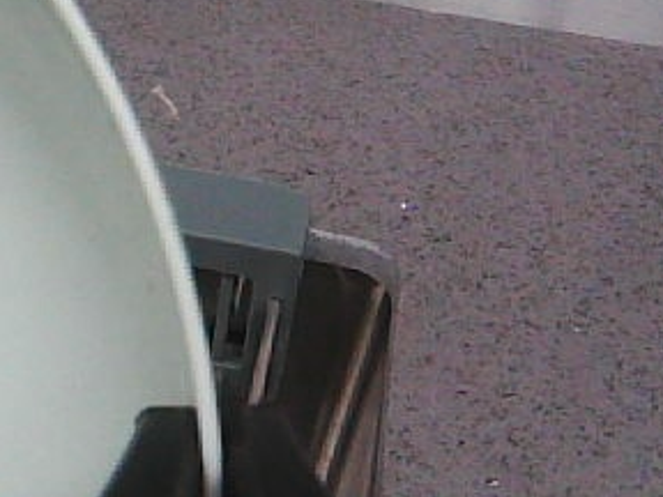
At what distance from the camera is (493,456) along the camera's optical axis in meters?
0.355

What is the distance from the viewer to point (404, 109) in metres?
0.485

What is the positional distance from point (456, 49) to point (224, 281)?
0.174 m

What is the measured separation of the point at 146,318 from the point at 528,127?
0.376 m

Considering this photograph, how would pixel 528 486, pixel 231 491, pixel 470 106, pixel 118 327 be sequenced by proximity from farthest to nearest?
pixel 470 106 → pixel 528 486 → pixel 118 327 → pixel 231 491

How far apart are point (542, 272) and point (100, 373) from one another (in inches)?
12.04

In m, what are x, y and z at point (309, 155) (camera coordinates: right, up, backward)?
(-0.009, 0.037, -0.454)

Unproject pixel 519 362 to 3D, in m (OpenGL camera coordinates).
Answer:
(0.061, -0.037, -0.386)

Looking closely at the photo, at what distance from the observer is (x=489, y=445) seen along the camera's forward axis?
14.09 inches

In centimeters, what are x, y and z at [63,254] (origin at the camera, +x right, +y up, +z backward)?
(-3.2, -0.1, -13.2)

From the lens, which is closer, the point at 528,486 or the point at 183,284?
the point at 183,284

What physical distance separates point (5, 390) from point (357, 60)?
38.9 centimetres

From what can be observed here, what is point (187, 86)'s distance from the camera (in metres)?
0.477

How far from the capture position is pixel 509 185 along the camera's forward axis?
1.494 feet

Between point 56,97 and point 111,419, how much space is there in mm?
38

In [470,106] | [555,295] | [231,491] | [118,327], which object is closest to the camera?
[231,491]

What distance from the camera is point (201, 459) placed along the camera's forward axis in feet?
0.334

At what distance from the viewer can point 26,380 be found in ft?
0.440

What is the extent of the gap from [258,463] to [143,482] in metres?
0.011

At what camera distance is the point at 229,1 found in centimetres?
53.2

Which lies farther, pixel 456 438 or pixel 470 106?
pixel 470 106

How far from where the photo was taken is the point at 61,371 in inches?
5.23

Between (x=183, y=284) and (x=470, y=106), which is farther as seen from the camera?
(x=470, y=106)
